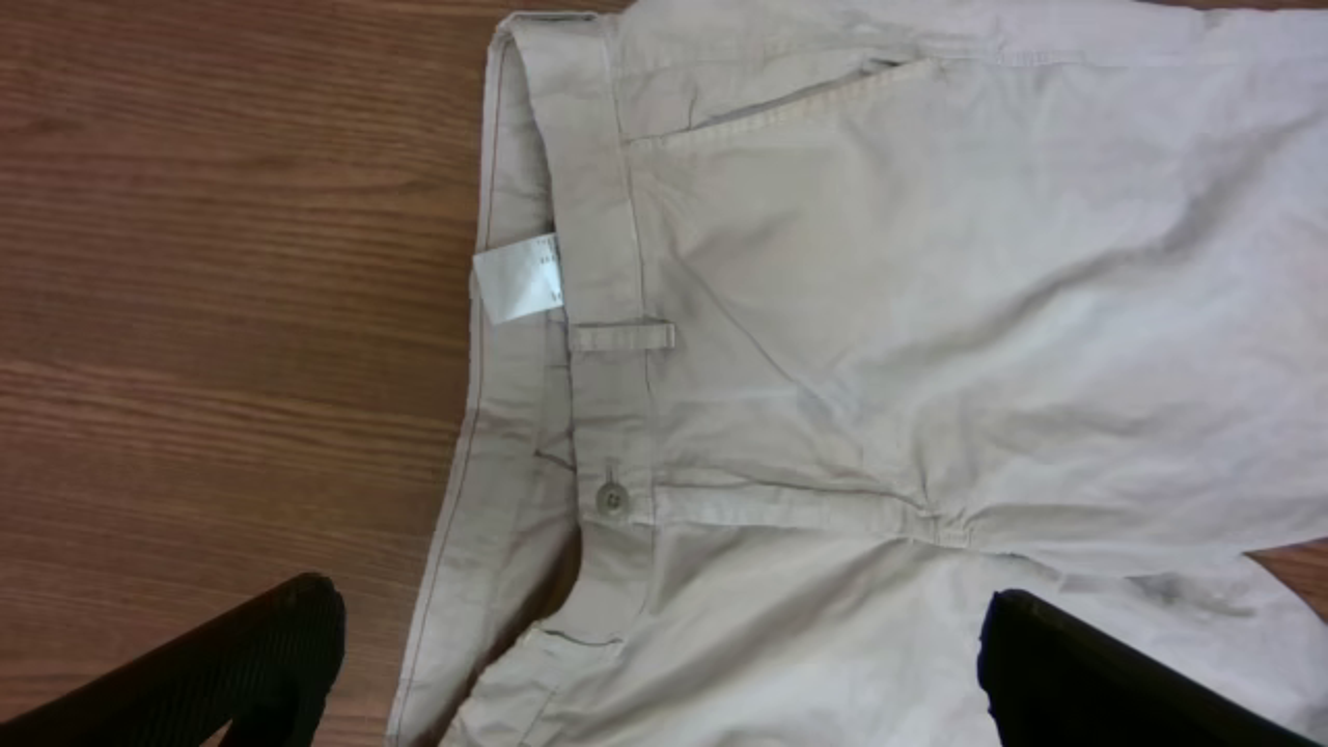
The white label appears at a camera distance of 0.350 meters.
In reality, the white label is 0.043 meters wide.
